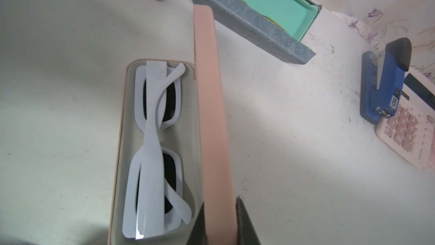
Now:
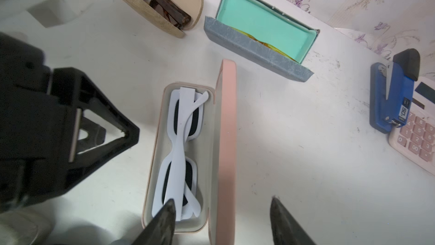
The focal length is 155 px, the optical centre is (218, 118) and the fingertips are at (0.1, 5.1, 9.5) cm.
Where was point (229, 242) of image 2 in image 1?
out of view
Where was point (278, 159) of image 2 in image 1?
[270, 151]
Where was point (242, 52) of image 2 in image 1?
[235, 23]
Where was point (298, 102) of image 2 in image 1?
[293, 88]
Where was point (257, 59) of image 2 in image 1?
[253, 33]
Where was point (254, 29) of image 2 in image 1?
out of view
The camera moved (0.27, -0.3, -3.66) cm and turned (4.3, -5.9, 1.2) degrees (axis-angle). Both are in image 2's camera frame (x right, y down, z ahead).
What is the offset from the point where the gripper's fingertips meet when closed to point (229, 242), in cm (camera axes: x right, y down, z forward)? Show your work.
Same point in image 1: out of view, so can't triangulate
Depth ≈ 10.6 cm
Right of the camera ≈ 0.7 cm
Down from the camera ≈ 7.9 cm
Offset = (right, down, depth) - fingertips = (0.7, 7.9, 10.6) - (0.1, 5.1, 9.5) = (0.6, 2.8, 1.1) cm
Would the fingertips close on that exact spot? no
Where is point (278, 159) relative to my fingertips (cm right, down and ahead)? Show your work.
Same point in image 1: (270, 151)
Lens distortion: small
Corrected for the turn = (270, 151) rotated by (-4.3, 5.9, -1.2) degrees = (291, 164)
Parallax in x = 291 - 278 = 13 px
Pixels from centre = 291 - 218 = 73 px
Depth = (focal length × move right - pixels from centre × move ahead) / parallax = (155 × 0.27 - 73 × (-3.66)) / 13 = (41.85 - (-267.18)) / 13 = 309.03 / 13 = 23.8 cm
Right of the camera ≈ 9.1 cm
Down from the camera ≈ 5.9 cm
Offset = (right, down, depth) - fingertips = (9.1, 5.9, 23.8) - (0.1, 5.1, 9.5) = (9.0, 0.8, 14.3) cm
Would the fingertips close on that exact spot? no
